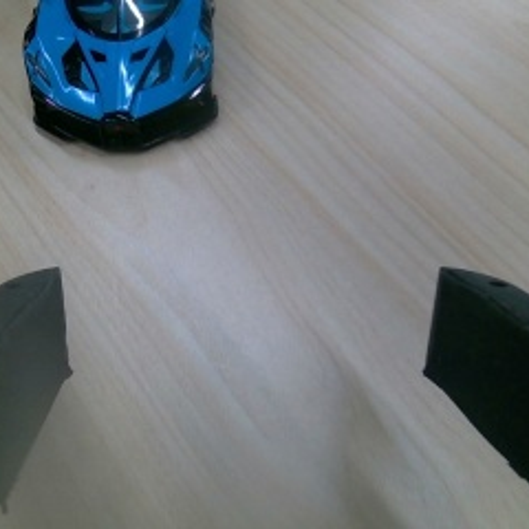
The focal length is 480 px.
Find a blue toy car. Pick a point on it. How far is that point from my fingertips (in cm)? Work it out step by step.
Where the fingertips would meet: at (242, 292), depth: about 11.2 cm
Blue toy car: at (117, 56), depth: about 16.2 cm
Ahead = object depth - fingertip depth = 16.2 - 11.2 = 5.0 cm
Right of the fingertips: about -3.8 cm
Down from the fingertips: about -7.7 cm
Straight-line distance = sqrt(ahead^2 + right^2 + down^2) = sqrt(5.0^2 + (-3.8)^2 + (-7.7)^2) = 9.9 cm
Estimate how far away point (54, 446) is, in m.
0.124
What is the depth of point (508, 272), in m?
0.145
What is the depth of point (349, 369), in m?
0.132
